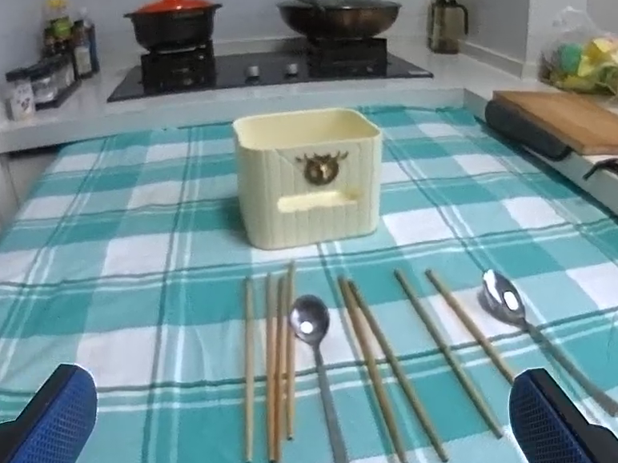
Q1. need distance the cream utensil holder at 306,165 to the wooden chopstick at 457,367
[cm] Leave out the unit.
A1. 26.2

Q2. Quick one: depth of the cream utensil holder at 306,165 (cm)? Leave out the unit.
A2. 52.8

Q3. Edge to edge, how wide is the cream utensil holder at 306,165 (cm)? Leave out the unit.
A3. 16.0

